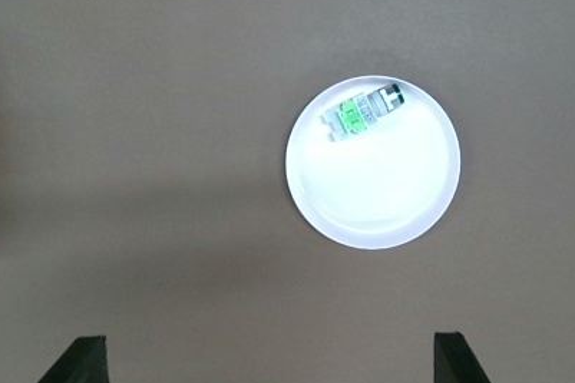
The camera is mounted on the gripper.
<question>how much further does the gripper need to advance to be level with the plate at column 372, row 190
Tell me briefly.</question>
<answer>43.6 centimetres or so.</answer>
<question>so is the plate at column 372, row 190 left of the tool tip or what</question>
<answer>No</answer>
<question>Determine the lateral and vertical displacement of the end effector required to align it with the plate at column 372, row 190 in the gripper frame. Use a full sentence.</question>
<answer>The gripper should go 8.5 centimetres to the right and 4.2 centimetres down.</answer>
